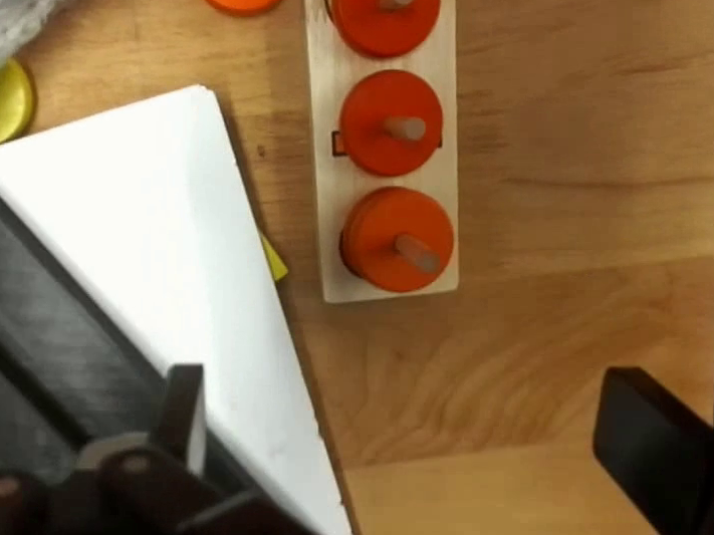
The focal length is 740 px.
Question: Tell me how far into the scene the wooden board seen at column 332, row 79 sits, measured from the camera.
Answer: About 26.7 centimetres.

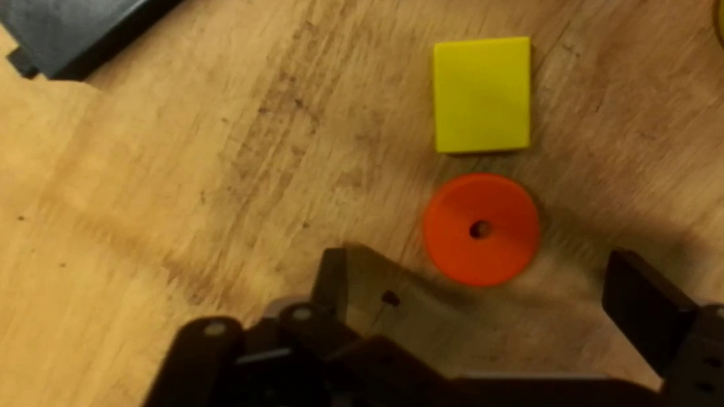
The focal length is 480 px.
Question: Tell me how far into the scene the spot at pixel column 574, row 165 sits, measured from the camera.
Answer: About 15.2 centimetres.

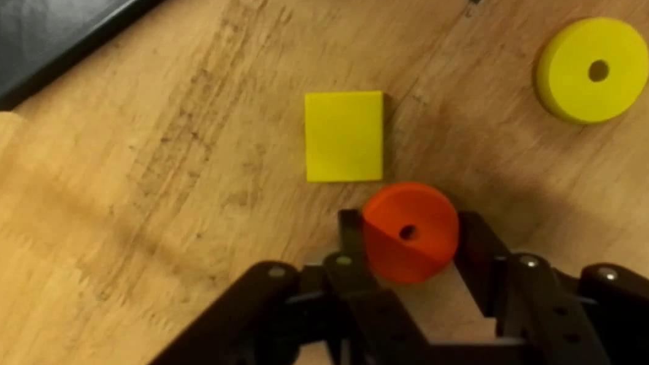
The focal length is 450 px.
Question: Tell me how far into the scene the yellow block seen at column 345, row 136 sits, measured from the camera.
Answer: About 15.9 centimetres.

